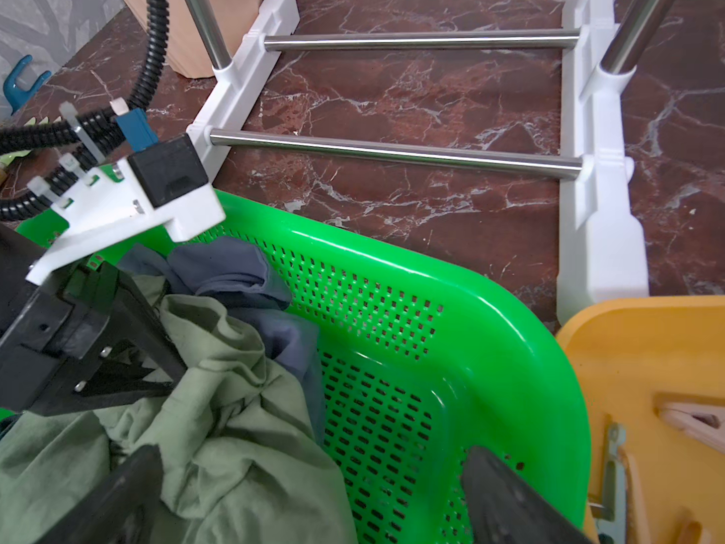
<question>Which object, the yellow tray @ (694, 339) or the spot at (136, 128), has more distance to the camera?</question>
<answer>yellow tray @ (694, 339)</answer>
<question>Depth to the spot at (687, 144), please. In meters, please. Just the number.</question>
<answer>0.333</answer>
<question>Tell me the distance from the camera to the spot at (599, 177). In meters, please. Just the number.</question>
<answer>0.270</answer>
